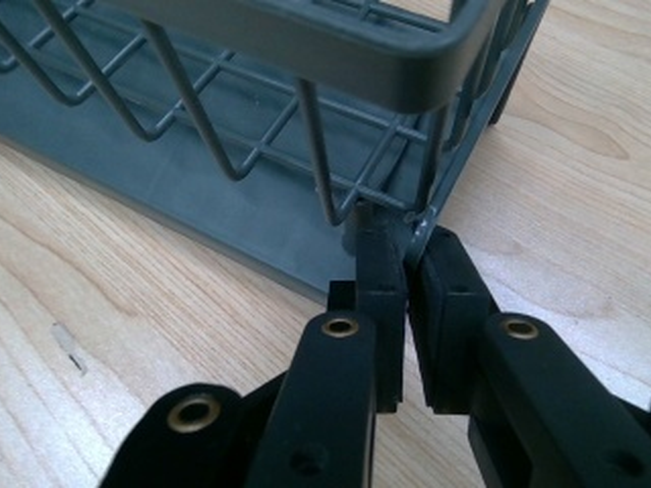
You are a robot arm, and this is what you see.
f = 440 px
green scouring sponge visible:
no
the rack at x=241, y=218 z distance from camera:
13.4 centimeters
the spot at x=232, y=110 observed depth:
15.1 centimeters
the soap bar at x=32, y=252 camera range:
not visible
